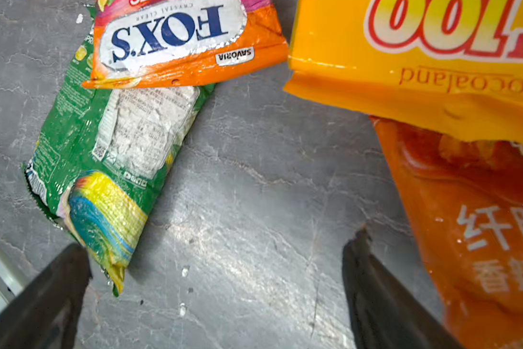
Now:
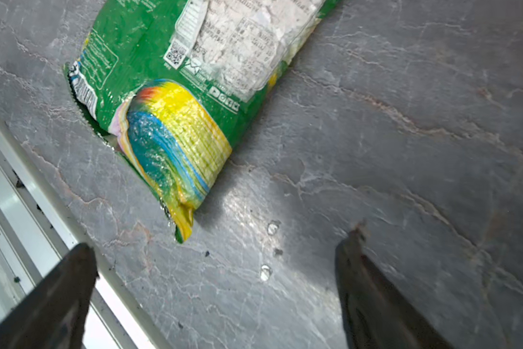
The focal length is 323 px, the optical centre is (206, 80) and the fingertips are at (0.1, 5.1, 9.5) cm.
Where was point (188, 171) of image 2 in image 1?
[115, 238]
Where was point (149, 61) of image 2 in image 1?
[82, 156]
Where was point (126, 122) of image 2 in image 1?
[68, 206]
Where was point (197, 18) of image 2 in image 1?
[111, 121]
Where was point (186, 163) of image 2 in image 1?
[113, 232]
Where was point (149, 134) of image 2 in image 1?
[84, 214]
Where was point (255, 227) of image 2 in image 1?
[173, 273]
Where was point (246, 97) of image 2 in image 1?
[150, 175]
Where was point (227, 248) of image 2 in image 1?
[155, 294]
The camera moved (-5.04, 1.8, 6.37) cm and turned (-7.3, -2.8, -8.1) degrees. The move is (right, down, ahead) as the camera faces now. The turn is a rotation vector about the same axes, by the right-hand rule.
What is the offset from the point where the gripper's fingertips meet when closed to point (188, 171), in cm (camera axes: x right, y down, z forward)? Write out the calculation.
In image 1: (115, 238)
Lens distortion: small
Corrected for the turn = (115, 238) rotated by (7.3, 2.8, 8.1) degrees = (119, 176)
Shift in x = 119 - 188 = -69 px
Pixels from centre = 119 - 206 = -87 px
Depth = (focal length * move right - pixels from centre * move ahead) / shift = (323 * (-5.04) - (-87) * 6.37) / (-69) = (-1627.92 - (-554.19)) / (-69) = -1073.73 / (-69) = 15.6 cm
Right of the camera ~ -0.9 cm
Down from the camera ~ 4.1 cm
From the fingertips = (right, down, depth) - fingertips = (-0.9, 4.1, 15.6) - (0.1, 5.1, 9.5) = (-1.0, -1.0, 6.1) cm
Would closing now pinch that exact spot? no
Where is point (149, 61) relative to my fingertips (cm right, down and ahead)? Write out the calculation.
In image 1: (82, 156)
Lens distortion: small
Corrected for the turn = (82, 156) rotated by (7.3, 2.8, 8.1) degrees = (96, 96)
Shift in x = 96 - 149 = -53 px
Pixels from centre = 96 - 206 = -110 px
Depth = (focal length * move right - pixels from centre * move ahead) / shift = (323 * (-5.04) - (-110) * 6.37) / (-53) = (-1627.92 - (-700.7)) / (-53) = -927.22 / (-53) = 17.5 cm
Right of the camera = (x - centre x) * depth / focal length = (149 - 206) * 17.5 / 323 = -3.1 cm
Down from the camera = (y - centre y) * depth / focal length = (61 - 80) * 17.5 / 323 = -1.0 cm
From the fingertips = (right, down, depth) - fingertips = (-3.1, -1.0, 17.5) - (0.1, 5.1, 9.5) = (-3.2, -6.1, 8.0) cm
Would closing now pinch that exact spot? no
